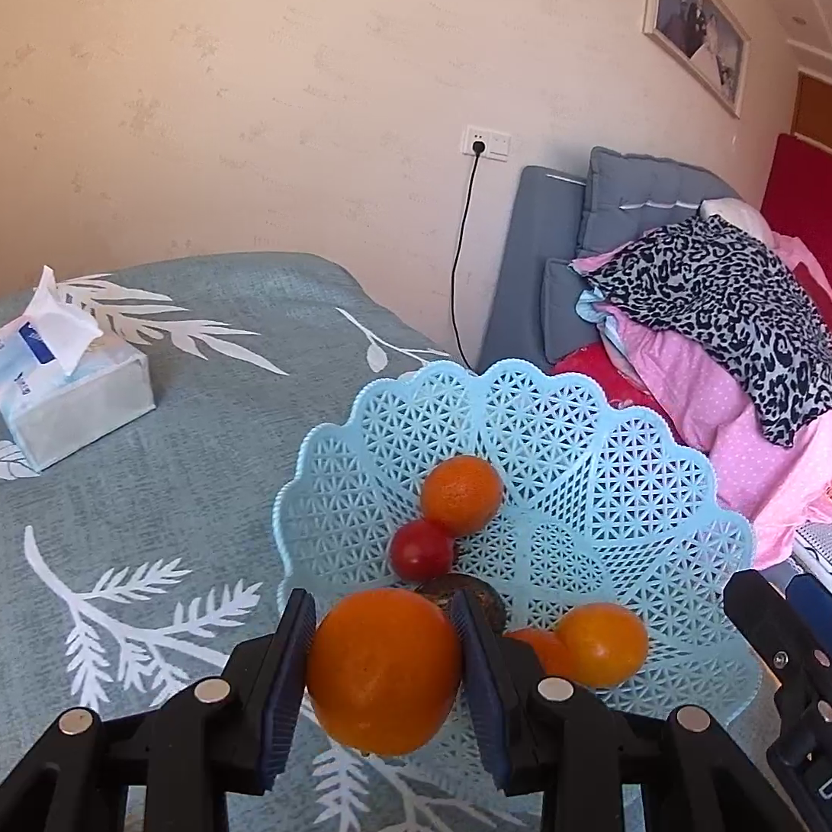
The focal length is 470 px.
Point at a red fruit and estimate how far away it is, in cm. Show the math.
Position in the image: (419, 550)
Opposite edges: (389, 550), (454, 550)
Apparent size = 454 − 389 = 65 px
True size ≈ 2.8 cm
Depth = focal length × true size / apparent size = 470 × 2.8 / 65 = 20.2 cm
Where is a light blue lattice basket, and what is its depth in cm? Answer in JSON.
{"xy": [610, 512], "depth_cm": 23.4}
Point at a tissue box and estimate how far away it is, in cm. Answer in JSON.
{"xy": [55, 413], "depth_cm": 21.2}
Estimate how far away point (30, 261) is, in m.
0.704
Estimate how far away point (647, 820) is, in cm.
5.7
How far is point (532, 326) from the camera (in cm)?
138.4
